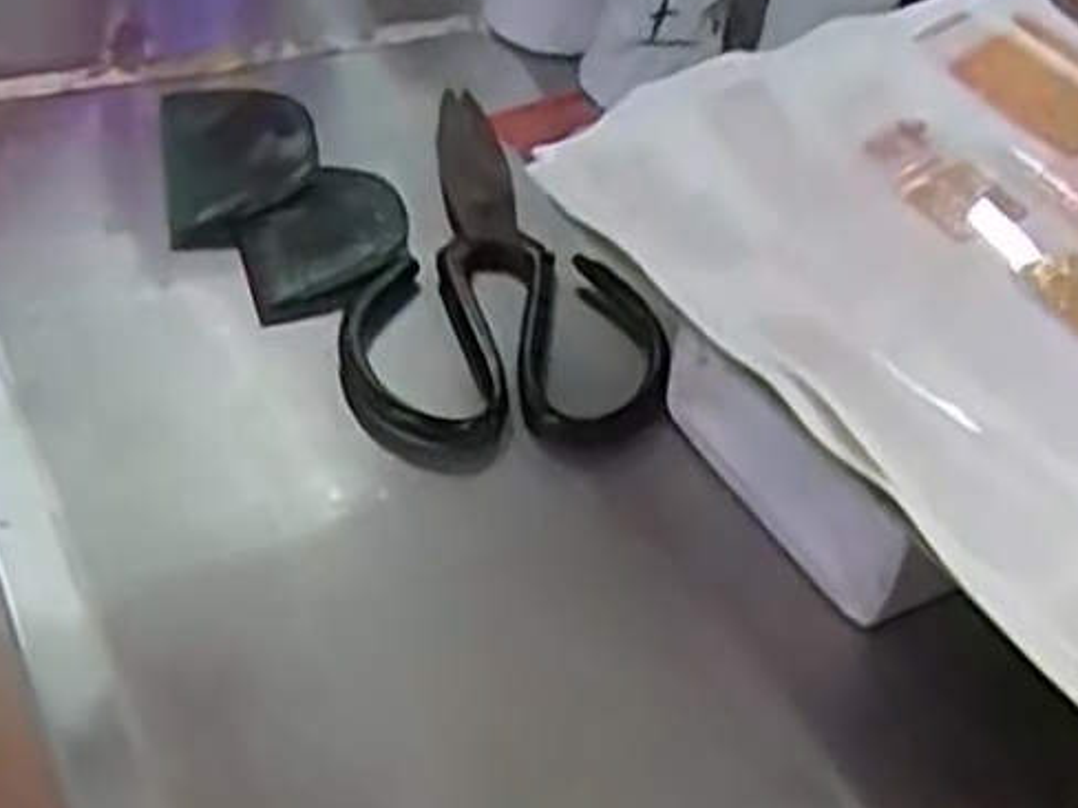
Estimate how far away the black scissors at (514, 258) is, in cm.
53.0
